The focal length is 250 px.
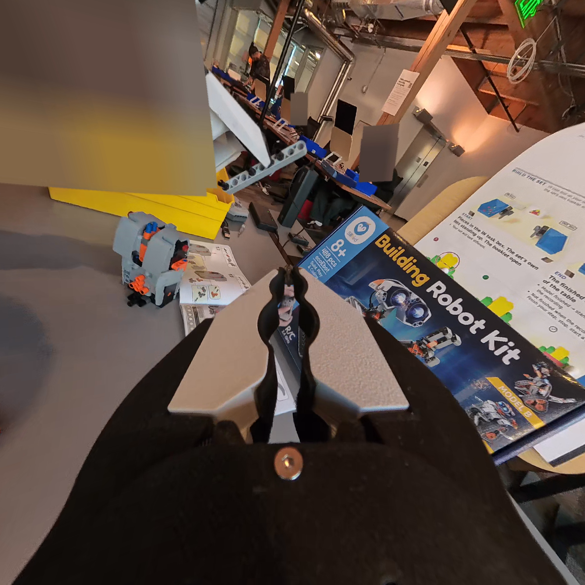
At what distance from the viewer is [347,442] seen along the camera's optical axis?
57 millimetres

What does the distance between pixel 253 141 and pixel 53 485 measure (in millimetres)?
293

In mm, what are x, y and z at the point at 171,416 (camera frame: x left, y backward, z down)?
(31, -63, 32)

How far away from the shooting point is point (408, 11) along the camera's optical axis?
336.6 cm

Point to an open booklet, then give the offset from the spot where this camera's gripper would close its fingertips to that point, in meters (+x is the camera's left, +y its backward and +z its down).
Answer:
[212,278], offset (0.135, -0.266, -0.010)

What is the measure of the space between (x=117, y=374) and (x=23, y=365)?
0.074 meters

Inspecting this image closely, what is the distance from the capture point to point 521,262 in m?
0.306

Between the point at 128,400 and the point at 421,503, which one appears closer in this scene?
the point at 421,503

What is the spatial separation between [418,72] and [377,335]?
12.865 feet

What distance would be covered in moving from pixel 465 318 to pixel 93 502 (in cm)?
30.7

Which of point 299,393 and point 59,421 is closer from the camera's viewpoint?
point 59,421

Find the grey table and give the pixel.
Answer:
(79,332)

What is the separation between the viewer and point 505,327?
0.240 meters

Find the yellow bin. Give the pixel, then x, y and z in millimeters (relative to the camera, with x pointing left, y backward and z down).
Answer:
[177, 209], at (216, -462, -157)

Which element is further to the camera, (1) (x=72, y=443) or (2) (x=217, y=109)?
(1) (x=72, y=443)

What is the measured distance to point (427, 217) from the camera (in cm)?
39.2

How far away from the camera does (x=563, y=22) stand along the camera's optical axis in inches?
119.04

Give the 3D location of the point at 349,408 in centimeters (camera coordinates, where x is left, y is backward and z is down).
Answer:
(-1.5, -6.5, 3.1)

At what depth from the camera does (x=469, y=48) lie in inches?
159.85

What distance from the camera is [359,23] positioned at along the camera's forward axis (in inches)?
186.60
